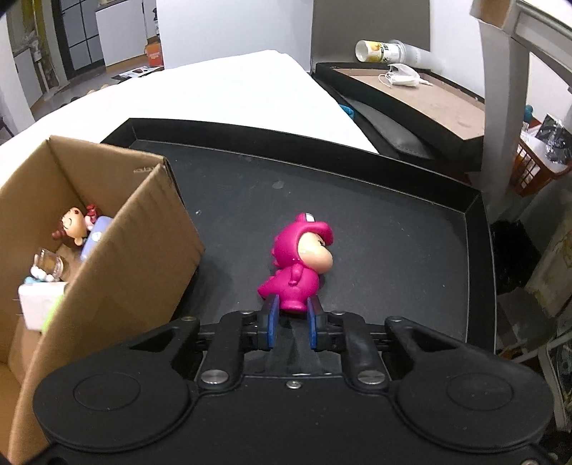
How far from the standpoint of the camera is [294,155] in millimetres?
261

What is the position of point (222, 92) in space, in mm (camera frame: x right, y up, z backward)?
(-121, 247, -393)

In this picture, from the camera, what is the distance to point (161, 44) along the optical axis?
3.439 ft

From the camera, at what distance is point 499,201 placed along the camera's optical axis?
393 millimetres

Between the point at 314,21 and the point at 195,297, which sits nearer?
the point at 195,297

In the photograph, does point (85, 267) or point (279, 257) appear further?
point (279, 257)

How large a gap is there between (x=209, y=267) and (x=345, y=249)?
11.0 cm

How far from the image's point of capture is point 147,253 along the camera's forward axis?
0.120 m

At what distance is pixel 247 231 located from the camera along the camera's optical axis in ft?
0.726

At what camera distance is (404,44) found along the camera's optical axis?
22.07 inches

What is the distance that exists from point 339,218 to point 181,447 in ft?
0.702

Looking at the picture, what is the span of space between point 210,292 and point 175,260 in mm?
53

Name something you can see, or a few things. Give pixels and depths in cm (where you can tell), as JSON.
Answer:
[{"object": "face mask", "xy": [400, 77], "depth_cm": 52.2}, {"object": "tipped cup", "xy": [379, 50], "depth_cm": 55.1}, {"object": "pink dinosaur figurine", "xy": [300, 265], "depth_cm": 14.3}, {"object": "shelf post", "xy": [504, 107], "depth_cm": 19.8}, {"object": "orange basket", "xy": [533, 165]}, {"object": "box", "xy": [118, 250], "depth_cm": 10.0}]

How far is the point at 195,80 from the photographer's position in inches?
17.08

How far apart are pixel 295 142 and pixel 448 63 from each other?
0.756 metres

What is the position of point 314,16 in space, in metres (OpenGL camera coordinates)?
(0.054, 0.581, -0.518)

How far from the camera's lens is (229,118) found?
0.338 metres

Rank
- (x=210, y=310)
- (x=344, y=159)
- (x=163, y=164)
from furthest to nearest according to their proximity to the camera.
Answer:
1. (x=344, y=159)
2. (x=210, y=310)
3. (x=163, y=164)
